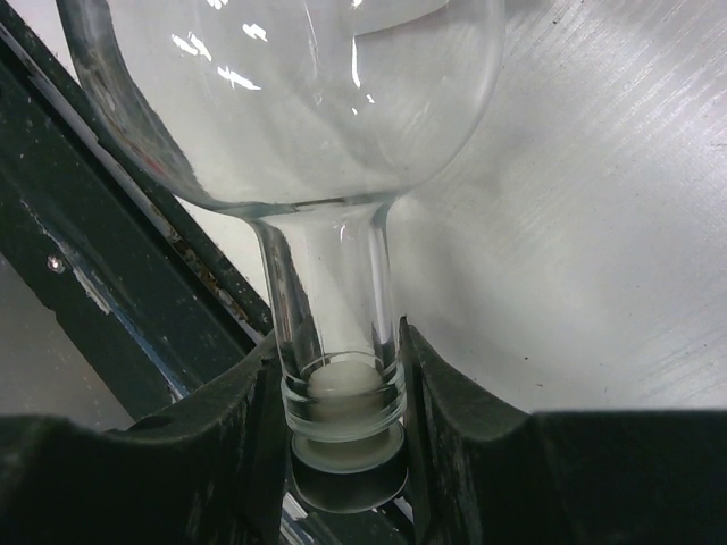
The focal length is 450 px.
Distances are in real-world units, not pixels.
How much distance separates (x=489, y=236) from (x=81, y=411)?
1.074ft

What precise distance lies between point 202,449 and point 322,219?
6.6 cm

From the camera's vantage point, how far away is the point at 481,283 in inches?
6.05

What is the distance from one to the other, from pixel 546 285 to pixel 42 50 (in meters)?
0.271

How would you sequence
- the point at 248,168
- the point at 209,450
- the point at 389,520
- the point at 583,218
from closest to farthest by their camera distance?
the point at 209,450 < the point at 248,168 < the point at 583,218 < the point at 389,520

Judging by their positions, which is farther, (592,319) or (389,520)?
(389,520)

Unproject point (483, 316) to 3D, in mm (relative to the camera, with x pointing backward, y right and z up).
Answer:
(-157, 41, -14)

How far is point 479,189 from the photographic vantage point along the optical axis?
0.473 ft

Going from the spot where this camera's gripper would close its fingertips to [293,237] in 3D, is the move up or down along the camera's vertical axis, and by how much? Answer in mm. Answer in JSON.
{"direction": "up", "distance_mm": 29}

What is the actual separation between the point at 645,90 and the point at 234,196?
110 millimetres

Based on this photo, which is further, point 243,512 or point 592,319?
point 592,319

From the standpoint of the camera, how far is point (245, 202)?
0.354 ft

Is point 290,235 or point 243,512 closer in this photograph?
point 243,512

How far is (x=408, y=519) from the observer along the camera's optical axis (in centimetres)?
20.7

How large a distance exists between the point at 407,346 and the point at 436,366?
0.057 feet

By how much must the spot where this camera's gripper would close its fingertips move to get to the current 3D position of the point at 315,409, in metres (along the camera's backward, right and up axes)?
(0.033, -0.007, -0.015)

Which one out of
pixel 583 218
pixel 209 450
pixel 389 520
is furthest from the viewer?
pixel 389 520

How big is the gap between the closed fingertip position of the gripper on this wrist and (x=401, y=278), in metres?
0.032

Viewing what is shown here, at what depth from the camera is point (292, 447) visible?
12.0 cm

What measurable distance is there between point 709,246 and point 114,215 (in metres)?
0.263

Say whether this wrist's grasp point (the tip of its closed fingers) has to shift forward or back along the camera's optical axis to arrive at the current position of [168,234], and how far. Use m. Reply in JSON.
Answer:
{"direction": "forward", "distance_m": 0.086}

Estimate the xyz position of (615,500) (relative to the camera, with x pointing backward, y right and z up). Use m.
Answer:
(-0.030, 0.017, -0.015)

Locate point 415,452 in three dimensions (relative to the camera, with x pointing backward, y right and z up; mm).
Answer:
(-100, 11, -40)

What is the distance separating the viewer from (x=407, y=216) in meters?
0.159

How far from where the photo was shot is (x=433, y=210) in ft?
0.505

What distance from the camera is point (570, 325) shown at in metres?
0.143

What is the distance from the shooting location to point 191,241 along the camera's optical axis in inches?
8.93
